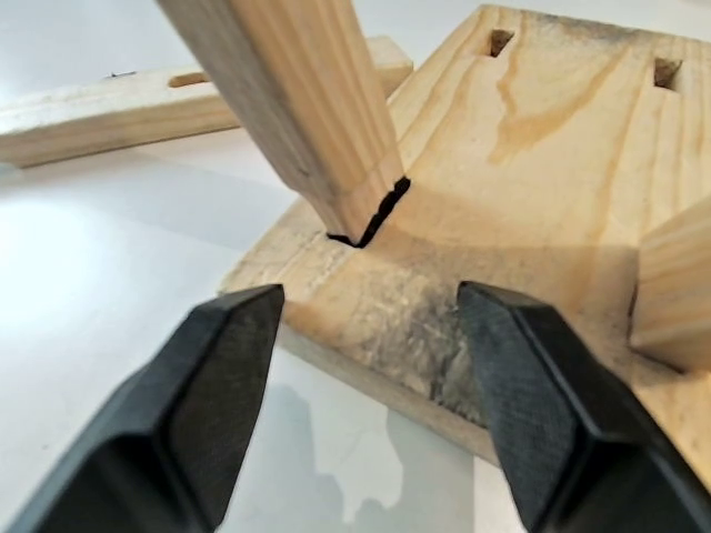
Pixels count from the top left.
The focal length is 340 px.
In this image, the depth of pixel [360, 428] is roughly 0.118 metres.
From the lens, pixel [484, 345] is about 0.079 metres away.
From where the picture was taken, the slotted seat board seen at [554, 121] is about 0.141 metres away.
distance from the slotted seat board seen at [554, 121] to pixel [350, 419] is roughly 0.145 metres
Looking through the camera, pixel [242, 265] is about 0.112 metres away.
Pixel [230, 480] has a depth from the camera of 0.070 metres.
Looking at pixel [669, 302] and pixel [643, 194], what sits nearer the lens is pixel [669, 302].
